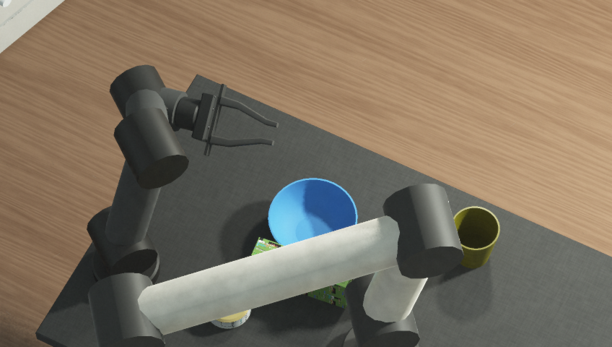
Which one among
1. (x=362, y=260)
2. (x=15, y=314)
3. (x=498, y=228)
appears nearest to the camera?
(x=362, y=260)

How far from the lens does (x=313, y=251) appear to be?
3.79 metres

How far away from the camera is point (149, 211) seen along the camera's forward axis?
13.438 feet

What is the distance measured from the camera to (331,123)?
17.070 ft

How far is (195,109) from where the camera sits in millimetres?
4167

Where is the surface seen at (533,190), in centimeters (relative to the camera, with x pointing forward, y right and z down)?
(511.5, 50.2, 3.7)

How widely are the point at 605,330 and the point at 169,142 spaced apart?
2.958 ft

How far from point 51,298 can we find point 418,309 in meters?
1.05

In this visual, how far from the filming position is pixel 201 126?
4163mm

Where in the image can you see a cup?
[476,235]

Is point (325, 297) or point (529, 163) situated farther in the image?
point (529, 163)

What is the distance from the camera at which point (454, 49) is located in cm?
529.3

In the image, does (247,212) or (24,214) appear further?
(24,214)

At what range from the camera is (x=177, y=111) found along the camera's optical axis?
4.17 metres

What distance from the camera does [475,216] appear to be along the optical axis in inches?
168.40

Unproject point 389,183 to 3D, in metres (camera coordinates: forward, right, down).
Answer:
(4.398, 0.158, 0.018)

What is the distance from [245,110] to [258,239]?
0.25 meters

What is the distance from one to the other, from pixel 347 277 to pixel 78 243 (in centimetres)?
137.9
